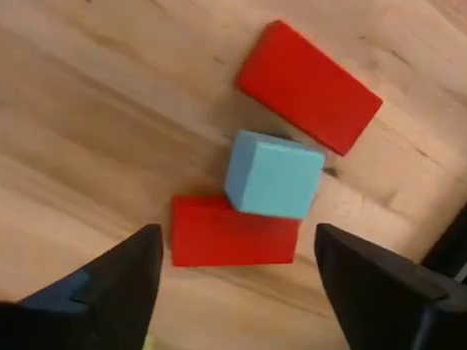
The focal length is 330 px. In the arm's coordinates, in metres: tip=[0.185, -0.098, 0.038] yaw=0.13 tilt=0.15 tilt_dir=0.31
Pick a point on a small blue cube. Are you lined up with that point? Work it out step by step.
Small blue cube: at (276, 166)
Spot straight below the gripper: (221, 189)
Offset right in the image ~ 0.019 m
Offset up in the image ~ 0.016 m
Image right, in the arm's axes = (cos(yaw), sin(yaw)) = (cos(0.13), sin(0.13)) = (0.992, 0.130)
Image up, in the arm's axes = (-sin(yaw), cos(yaw)) = (-0.130, 0.992)
Move = offset right * image right + offset up * image up = 0.019 * (0.992, 0.130) + 0.016 * (-0.130, 0.992) = (0.017, 0.018) m
Target = tip + move = (0.185, -0.098) + (0.017, 0.018) = (0.202, -0.080) m
Length of the move = sqrt(0.017**2 + 0.018**2) = 0.025 m
Lined up (within 0.02 m)? 0.025 >= 0.02, so no
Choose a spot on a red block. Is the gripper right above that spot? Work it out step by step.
Red block: at (291, 76)
Spot straight below the gripper: (221, 189)
Offset right in the image ~ 0.029 m
Offset up in the image ~ 0.050 m
Image right, in the arm's axes = (cos(yaw), sin(yaw)) = (cos(0.13), sin(0.13)) = (0.992, 0.130)
Image up, in the arm's axes = (-sin(yaw), cos(yaw)) = (-0.130, 0.992)
Move = offset right * image right + offset up * image up = 0.029 * (0.992, 0.130) + 0.050 * (-0.130, 0.992) = (0.022, 0.053) m
Target = tip + move = (0.185, -0.098) + (0.022, 0.053) = (0.207, -0.045) m
Length of the move = sqrt(0.022**2 + 0.053**2) = 0.057 m
Lined up (within 0.02 m)? 0.057 >= 0.02, so no
